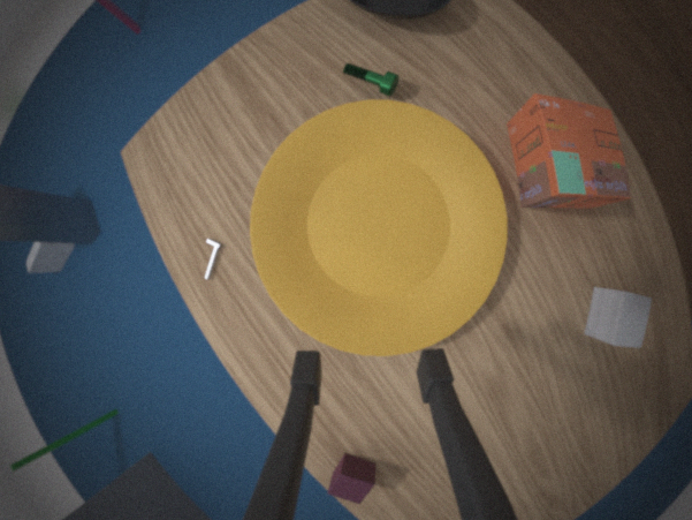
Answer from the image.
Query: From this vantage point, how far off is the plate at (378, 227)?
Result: 9.1 inches.
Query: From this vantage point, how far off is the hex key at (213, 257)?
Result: 9.7 inches.
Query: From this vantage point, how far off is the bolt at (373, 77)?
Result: 8.6 inches.
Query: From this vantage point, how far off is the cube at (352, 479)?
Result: 8.1 inches.
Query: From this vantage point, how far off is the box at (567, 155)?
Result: 6.2 inches.
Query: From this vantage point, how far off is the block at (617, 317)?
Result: 6.6 inches.
